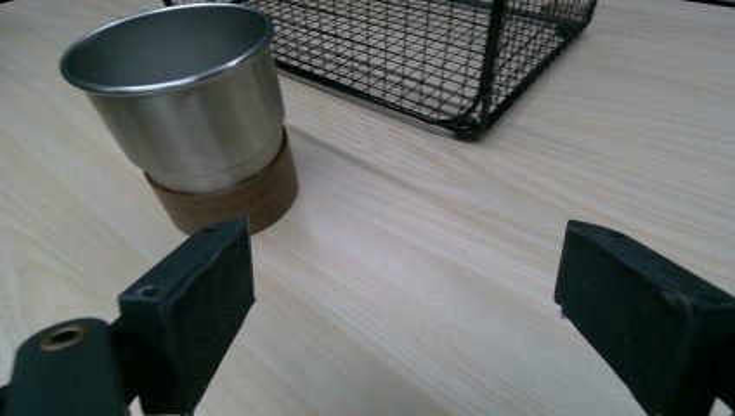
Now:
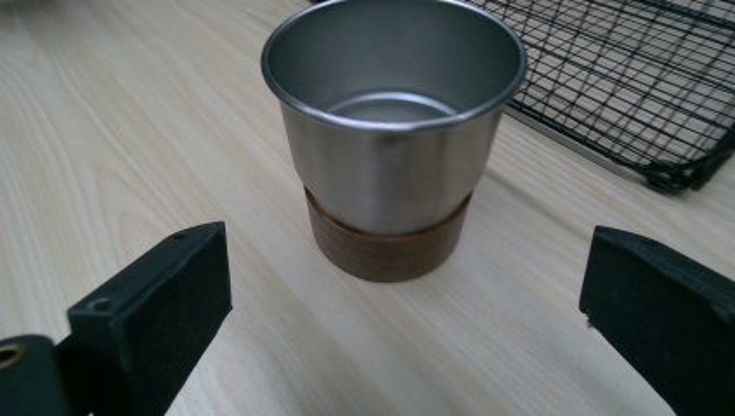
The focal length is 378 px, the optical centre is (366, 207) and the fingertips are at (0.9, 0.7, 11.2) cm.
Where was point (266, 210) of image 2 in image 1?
[127, 201]
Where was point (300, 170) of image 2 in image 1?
[130, 154]
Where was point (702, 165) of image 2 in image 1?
[475, 111]
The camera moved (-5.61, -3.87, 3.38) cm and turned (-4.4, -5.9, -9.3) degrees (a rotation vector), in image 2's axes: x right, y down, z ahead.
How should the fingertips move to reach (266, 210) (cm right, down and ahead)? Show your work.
Match in image 1: (127, 201)
Lens distortion: small
Corrected for the turn = (127, 201) rotated by (4.4, 5.9, 9.3) degrees = (183, 139)
Disparity in x = 183 − 266 = -83 px
Pixels from centre = 183 − 366 = -183 px
Depth = (focal length × move right − pixels from centre × move ahead) ÷ disparity = (378 × (-5.61) − (-183) × 3.38) ÷ (-83) = (-2120.58 − (-618.54)) ÷ (-83) = -1502.04 ÷ (-83) = 18.1 cm
Right of the camera = (x − centre x) × depth ÷ focal length = (266 − 366) × 18.1 ÷ 378 = -4.8 cm
Down from the camera = (y − centre y) × depth ÷ focal length = (210 − 207) × 18.1 ÷ 378 = 0.1 cm
Offset = (right, down, depth) − fingertips = (-4.8, 0.1, 18.1) − (0.9, 0.7, 11.2) = (-5.7, -0.6, 6.9) cm
Would the fingertips close on that exact spot? no
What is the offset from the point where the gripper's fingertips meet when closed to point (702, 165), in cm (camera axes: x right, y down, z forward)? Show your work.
Match in image 1: (475, 111)
Lens distortion: small
Corrected for the turn = (475, 111) rotated by (4.4, 5.9, 9.3) degrees = (539, 99)
Disparity in x = 539 − 702 = -163 px
Pixels from centre = 539 − 366 = 173 px
Depth = (focal length × move right − pixels from centre × move ahead) ÷ disparity = (378 × (-5.61) − 173 × 3.38) ÷ (-163) = (-2120.58 − 584.74) ÷ (-163) = -2705.32 ÷ (-163) = 16.6 cm
Right of the camera ≈ 14.9 cm
Down from the camera ≈ -1.9 cm
Offset = (right, down, depth) − fingertips = (14.9, -1.9, 16.6) − (0.9, 0.7, 11.2) = (14.0, -2.6, 5.4) cm
Would the fingertips close on that exact spot? no
